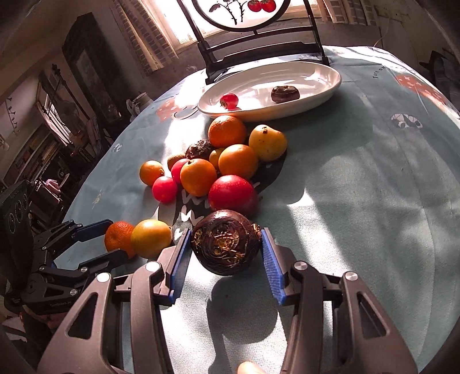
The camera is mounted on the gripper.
<question>How broad is the dark round bulb?</question>
<answer>4.3 centimeters</answer>
<question>Between the tangerine and the dark round bulb, which is at greater depth?</question>
<answer>the tangerine</answer>
<question>What is the direct line distance between the dark round bulb near (226, 247) and the tangerine near (118, 237)?</question>
<answer>12.7 centimeters</answer>
